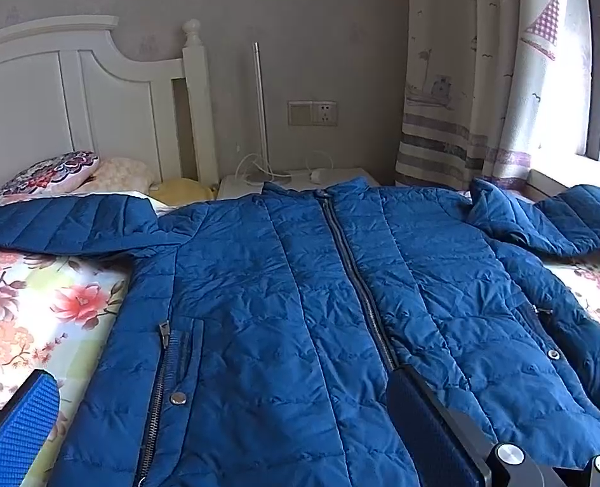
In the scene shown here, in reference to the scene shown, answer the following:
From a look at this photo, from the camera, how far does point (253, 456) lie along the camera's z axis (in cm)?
22.5

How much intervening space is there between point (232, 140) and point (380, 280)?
102.4 cm

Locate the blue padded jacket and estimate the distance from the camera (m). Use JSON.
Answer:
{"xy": [284, 352], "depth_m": 0.315}

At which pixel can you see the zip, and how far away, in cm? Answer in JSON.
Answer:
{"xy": [353, 275], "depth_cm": 43.7}

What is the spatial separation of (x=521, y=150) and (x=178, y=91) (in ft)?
3.396

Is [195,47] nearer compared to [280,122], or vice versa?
[195,47]

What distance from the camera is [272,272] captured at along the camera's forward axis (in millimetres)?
443

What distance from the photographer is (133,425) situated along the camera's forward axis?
0.809ft

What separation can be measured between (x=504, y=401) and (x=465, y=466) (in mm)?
232

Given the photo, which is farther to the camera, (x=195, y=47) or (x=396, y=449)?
(x=195, y=47)

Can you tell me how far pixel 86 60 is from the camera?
3.574 ft

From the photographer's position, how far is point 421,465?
87 mm

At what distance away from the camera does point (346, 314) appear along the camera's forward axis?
1.219 ft

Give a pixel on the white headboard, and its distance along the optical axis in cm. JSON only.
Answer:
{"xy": [44, 98], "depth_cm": 111.2}

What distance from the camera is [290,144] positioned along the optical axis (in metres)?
1.346

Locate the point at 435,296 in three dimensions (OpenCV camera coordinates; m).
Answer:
(0.143, 0.053, 0.392)

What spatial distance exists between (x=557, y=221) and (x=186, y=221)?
61.8cm

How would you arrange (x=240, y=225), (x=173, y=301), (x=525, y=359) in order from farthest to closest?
1. (x=240, y=225)
2. (x=173, y=301)
3. (x=525, y=359)

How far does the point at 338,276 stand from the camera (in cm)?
43.4

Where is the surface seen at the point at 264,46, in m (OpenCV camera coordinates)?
(-0.094, -0.661, 1.200)
